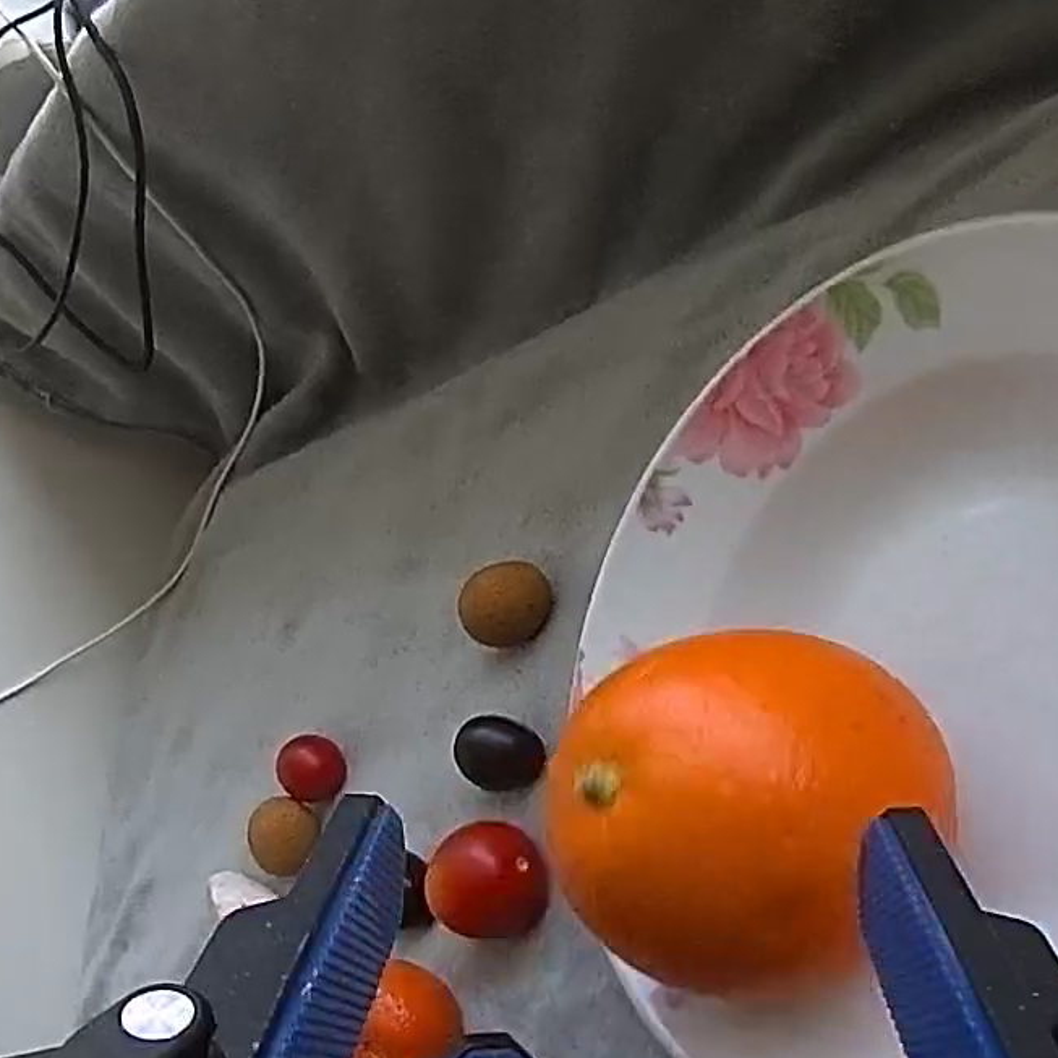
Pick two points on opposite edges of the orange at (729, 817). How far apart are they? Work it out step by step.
Real size ≈ 6.2 cm
Edge pixels: (626, 963), (850, 648)
Apparent size = √((850 - 626)² + (963 - 648)²) = 387 px
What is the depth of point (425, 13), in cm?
26.4
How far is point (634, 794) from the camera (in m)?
0.143
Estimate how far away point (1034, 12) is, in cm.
22.4
